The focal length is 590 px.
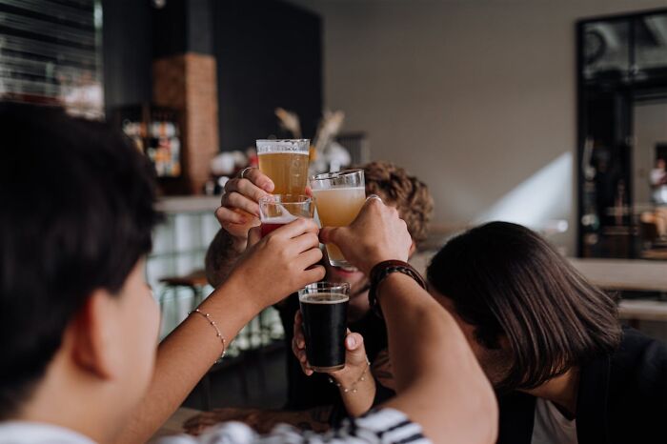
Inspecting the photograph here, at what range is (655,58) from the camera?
7066 millimetres

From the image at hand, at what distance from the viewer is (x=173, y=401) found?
0.96 metres

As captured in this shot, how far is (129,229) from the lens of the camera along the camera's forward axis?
63 cm

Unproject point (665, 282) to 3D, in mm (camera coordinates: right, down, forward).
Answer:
(1681, 306, 2977)

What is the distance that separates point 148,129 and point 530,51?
4971 mm

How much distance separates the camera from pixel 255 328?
203 inches

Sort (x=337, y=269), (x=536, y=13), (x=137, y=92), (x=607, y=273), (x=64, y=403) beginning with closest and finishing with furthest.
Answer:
1. (x=64, y=403)
2. (x=337, y=269)
3. (x=607, y=273)
4. (x=137, y=92)
5. (x=536, y=13)

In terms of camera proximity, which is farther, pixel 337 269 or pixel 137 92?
pixel 137 92

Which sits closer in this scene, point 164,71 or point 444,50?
point 164,71

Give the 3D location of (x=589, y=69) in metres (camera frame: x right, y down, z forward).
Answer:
(3.21, -1.92, 7.39)

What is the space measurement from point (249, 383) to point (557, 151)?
5.22 metres

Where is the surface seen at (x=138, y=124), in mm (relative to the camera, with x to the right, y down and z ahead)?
(-1911, -958, 5766)

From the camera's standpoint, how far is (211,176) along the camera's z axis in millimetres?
6023

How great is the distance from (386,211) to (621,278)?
259cm

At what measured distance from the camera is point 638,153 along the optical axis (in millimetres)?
7539

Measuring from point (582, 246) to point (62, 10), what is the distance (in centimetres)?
654

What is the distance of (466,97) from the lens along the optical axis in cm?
818

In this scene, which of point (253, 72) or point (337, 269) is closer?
point (337, 269)

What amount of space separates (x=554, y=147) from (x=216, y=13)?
4.57 metres

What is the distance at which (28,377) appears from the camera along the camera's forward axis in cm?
61

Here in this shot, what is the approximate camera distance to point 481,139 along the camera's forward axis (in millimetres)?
8094

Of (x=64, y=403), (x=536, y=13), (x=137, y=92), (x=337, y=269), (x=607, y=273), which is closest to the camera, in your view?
(x=64, y=403)

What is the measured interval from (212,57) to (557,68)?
14.2 ft
